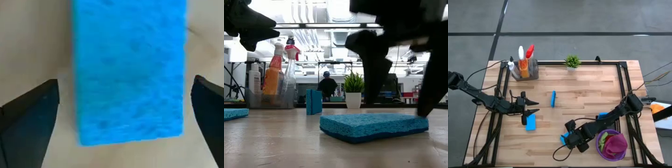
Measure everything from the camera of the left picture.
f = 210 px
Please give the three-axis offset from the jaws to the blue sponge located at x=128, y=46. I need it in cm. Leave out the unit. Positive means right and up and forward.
[-0.1, 2.4, 0.0]
